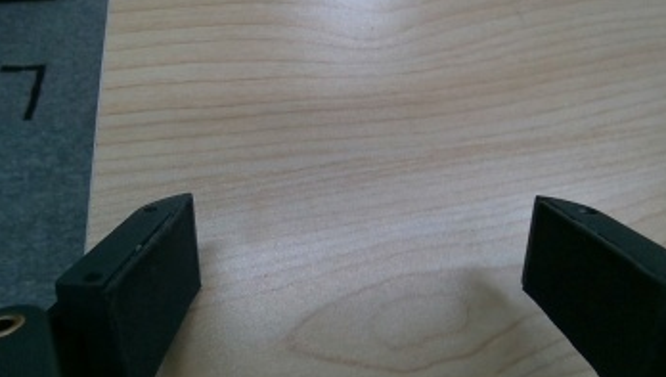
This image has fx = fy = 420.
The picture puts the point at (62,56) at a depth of 40.6 inches.
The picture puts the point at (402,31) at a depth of 5.9 inches.
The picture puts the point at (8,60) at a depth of 40.1 inches.
